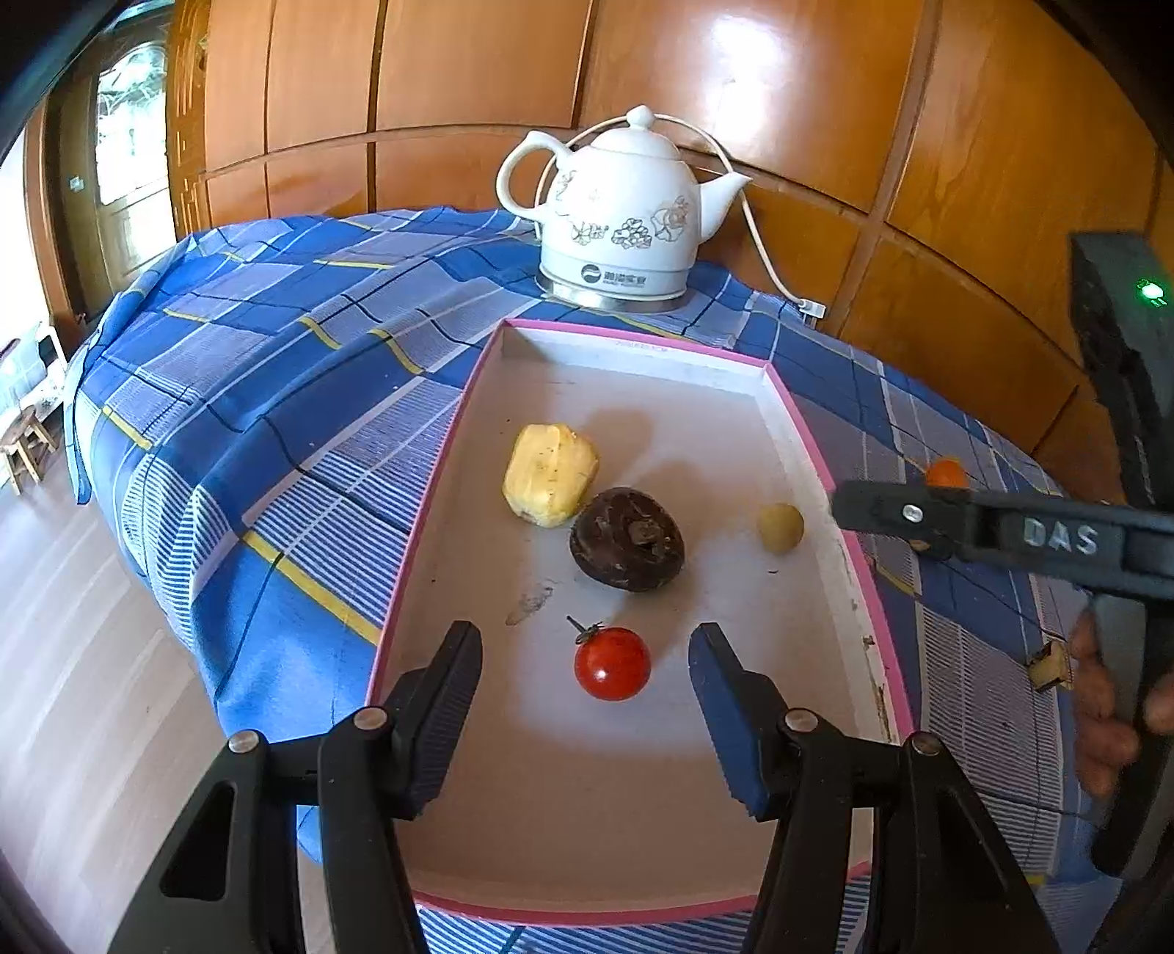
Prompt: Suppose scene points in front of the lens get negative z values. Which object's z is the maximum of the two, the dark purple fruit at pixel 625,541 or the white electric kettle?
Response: The dark purple fruit.

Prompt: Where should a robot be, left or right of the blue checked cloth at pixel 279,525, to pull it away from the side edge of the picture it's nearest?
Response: Right.

